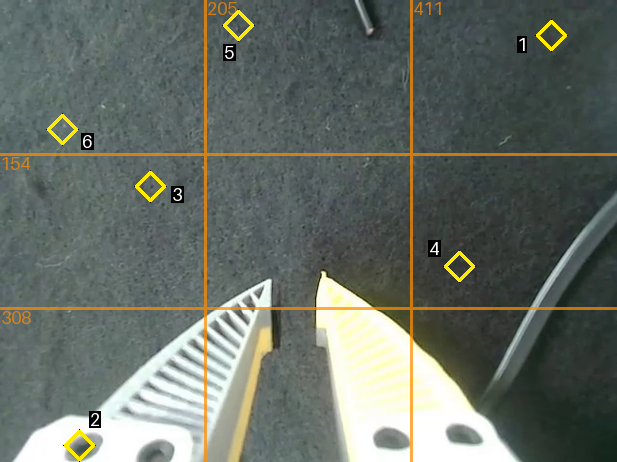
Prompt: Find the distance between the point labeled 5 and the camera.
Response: Approximately 0.147 m.

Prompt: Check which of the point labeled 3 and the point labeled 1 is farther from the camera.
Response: The point labeled 3.

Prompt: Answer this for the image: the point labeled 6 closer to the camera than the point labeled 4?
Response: No.

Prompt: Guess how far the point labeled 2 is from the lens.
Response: Approximately 0.072 m.

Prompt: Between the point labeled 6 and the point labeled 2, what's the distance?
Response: Approximately 0.134 m.

